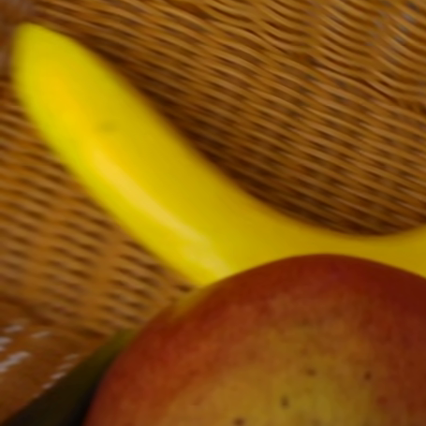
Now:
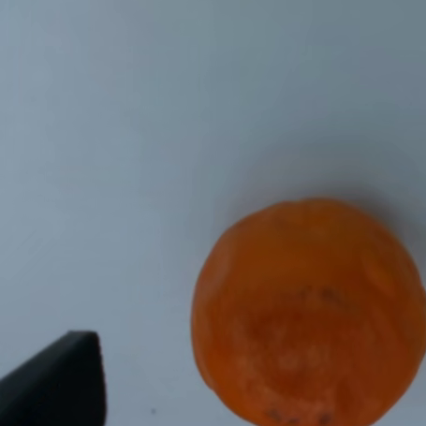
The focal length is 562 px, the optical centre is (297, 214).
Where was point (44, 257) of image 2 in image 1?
out of view
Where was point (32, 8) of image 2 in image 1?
out of view
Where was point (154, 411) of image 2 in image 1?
out of view
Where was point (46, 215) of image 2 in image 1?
out of view
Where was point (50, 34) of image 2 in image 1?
out of view
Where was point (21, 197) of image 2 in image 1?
out of view
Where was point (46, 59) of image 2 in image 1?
out of view
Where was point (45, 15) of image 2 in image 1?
out of view
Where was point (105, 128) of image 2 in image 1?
out of view
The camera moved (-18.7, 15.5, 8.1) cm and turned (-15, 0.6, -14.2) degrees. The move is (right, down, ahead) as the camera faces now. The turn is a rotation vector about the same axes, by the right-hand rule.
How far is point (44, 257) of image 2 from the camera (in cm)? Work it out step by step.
In image 1: out of view, so can't triangulate
Depth ≈ 20.4 cm
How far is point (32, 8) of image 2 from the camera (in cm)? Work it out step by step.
In image 1: out of view, so can't triangulate
Depth ≈ 18.3 cm
